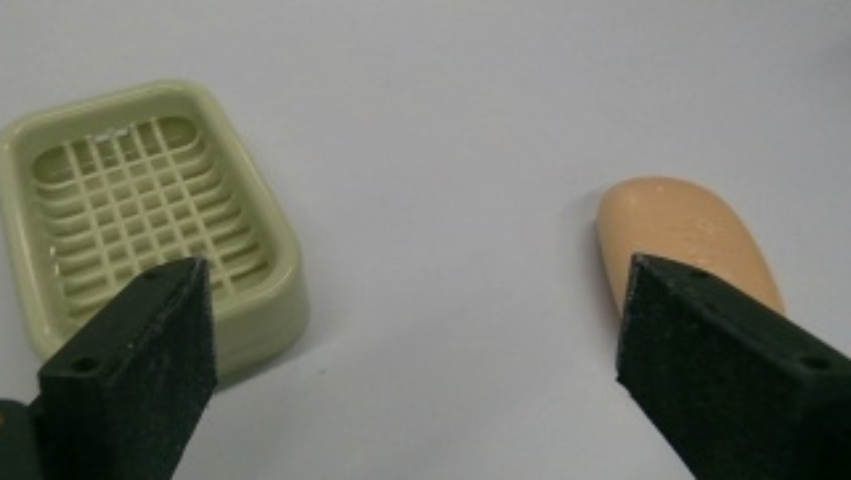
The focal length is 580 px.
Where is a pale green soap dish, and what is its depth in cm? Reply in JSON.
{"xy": [133, 189], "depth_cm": 22.0}
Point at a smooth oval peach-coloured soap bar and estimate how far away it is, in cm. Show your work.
Pixel: (664, 218)
Endpoints: (600, 245), (756, 245)
Span in the image = 756 - 600 = 156 px
Physical span ≈ 5.5 cm
Distance = focal length × physical span / span in the image = 580 × 5.5 / 156 = 20.4 cm
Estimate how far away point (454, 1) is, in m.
0.348
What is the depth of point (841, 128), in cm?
28.7
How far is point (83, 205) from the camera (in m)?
0.216
